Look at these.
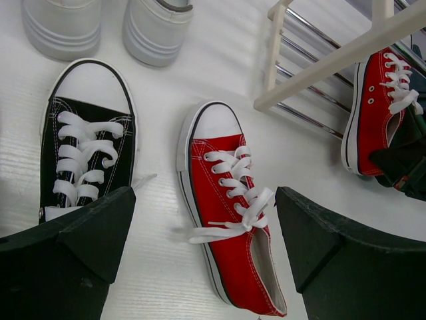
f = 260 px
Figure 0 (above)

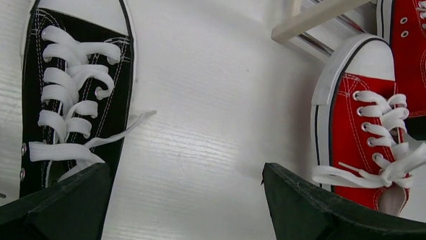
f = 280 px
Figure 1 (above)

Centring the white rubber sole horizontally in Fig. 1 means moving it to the left.
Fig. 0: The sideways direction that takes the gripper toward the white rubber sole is left.
